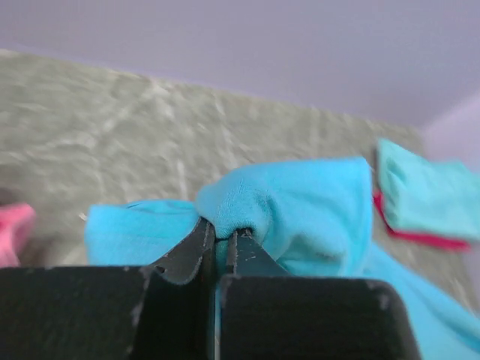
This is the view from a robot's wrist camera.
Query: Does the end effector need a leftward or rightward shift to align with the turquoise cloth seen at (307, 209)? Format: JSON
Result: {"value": "right"}
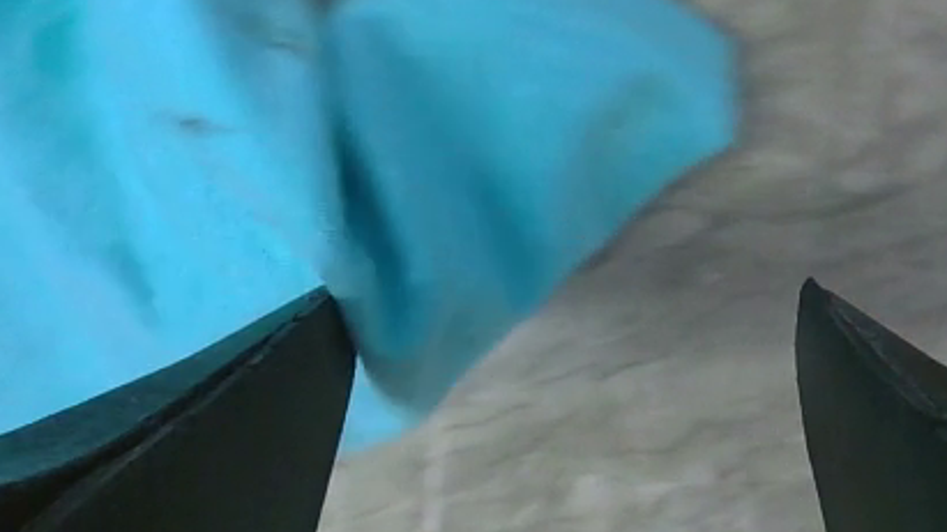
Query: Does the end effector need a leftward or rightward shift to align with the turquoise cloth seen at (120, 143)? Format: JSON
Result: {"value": "left"}
